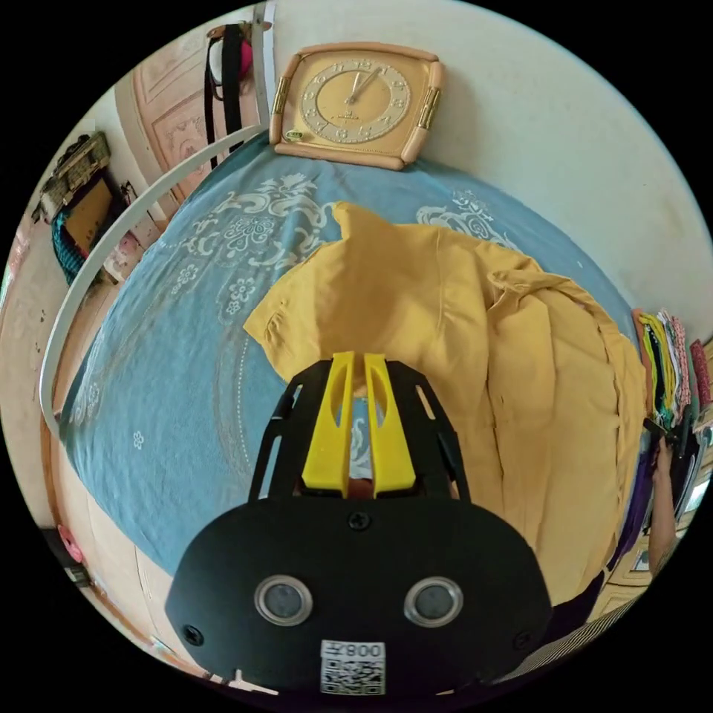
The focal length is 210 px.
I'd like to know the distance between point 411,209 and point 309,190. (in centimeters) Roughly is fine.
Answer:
My estimate is 24 cm.
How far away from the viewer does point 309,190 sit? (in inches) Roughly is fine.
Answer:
Depth: 15 in.
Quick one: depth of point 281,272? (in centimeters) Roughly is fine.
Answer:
Estimated at 30 cm.
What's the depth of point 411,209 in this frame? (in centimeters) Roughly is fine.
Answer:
The depth is 38 cm.
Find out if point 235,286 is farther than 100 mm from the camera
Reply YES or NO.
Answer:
YES
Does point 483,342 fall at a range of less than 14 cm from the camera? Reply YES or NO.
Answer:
NO
